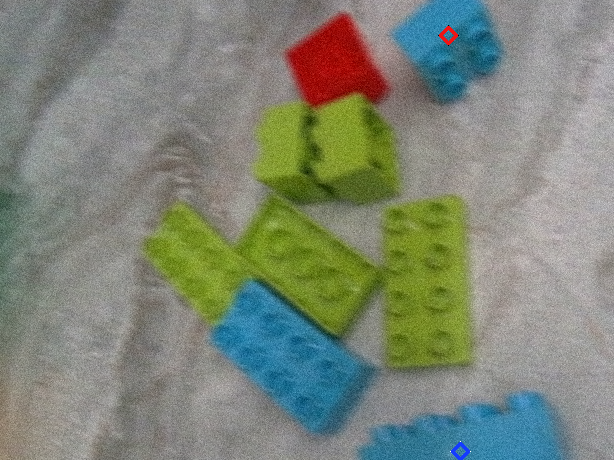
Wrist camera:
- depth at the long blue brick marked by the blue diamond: 183 mm
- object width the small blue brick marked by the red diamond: 32 mm
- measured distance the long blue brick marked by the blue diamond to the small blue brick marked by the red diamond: 145 mm
